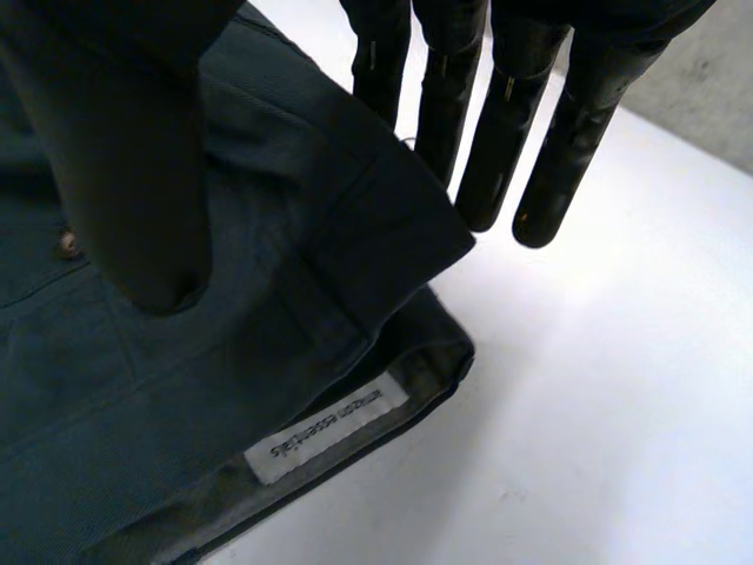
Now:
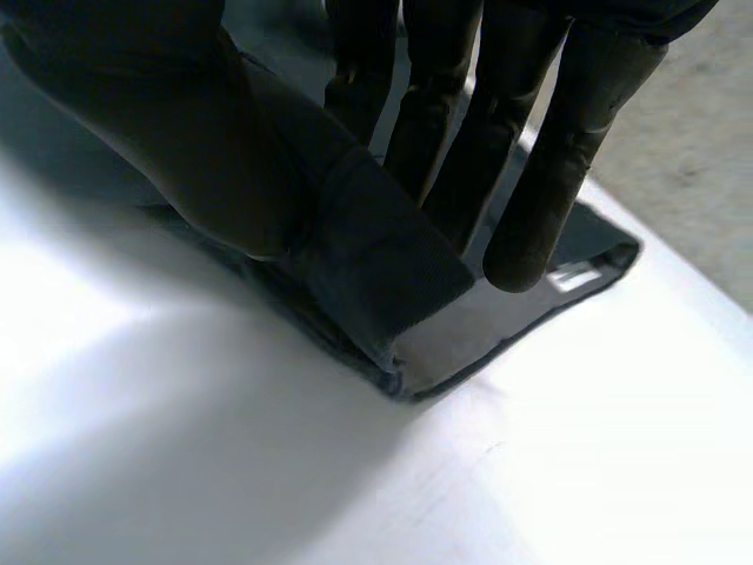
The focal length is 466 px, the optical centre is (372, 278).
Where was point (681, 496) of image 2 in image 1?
[669, 402]
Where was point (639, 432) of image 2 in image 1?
[629, 352]
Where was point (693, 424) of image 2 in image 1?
[695, 332]
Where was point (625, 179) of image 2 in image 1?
[636, 87]
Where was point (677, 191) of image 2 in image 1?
[693, 87]
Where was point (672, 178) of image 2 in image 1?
[686, 74]
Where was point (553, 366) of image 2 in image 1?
[538, 308]
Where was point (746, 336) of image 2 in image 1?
out of view
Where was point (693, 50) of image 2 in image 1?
out of view
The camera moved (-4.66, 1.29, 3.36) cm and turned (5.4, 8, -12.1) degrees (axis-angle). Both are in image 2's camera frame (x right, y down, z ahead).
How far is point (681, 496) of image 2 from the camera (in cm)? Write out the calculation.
In image 1: (669, 402)
Lens distortion: small
Without the rotation = (669, 402) rotated by (-5.4, -8, 12.1) degrees = (558, 491)
Parallax in x = 558 - 681 = -123 px
Pixels from centre = 558 - 372 = 186 px
Depth = (focal length * move right - pixels from centre * move ahead) / parallax = (466 * (-4.66) - 186 * 3.36) / (-123) = (-2171.56 - 624.96) / (-123) = -2796.52 / (-123) = 22.7 cm
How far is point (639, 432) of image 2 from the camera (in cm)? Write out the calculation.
In image 1: (629, 352)
Lens distortion: small
Without the rotation = (629, 352) rotated by (-5.4, -8, 12.1) degrees = (531, 436)
Parallax in x = 531 - 639 = -108 px
Pixels from centre = 531 - 372 = 159 px
Depth = (focal length * move right - pixels from centre * move ahead) / parallax = (466 * (-4.66) - 159 * 3.36) / (-108) = (-2171.56 - 534.24) / (-108) = -2705.8 / (-108) = 25.1 cm
